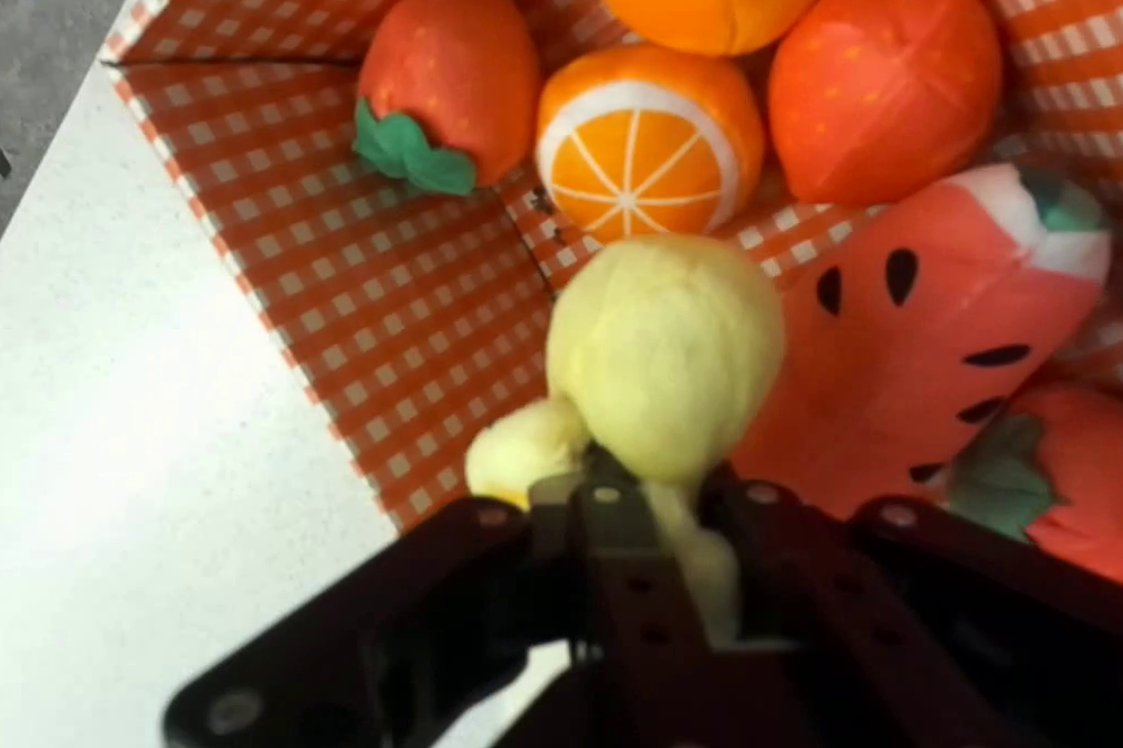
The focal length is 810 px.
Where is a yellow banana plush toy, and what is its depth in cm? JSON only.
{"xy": [663, 349], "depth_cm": 14.1}
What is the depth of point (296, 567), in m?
0.369
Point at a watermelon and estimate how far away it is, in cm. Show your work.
Location: (934, 323)
Edges: (822, 256), (1003, 406)
Size in the image = sqrt((1003 - 822)^2 + (406 - 256)^2) = 235 px
Actual size ≈ 5.0 cm
Depth = focal length * actual size / size in the image = 810 * 5.0 / 235 = 17.2 cm
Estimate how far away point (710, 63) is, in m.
0.182
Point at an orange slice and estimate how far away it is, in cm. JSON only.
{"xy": [647, 146], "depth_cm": 18.6}
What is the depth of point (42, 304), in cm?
38.0
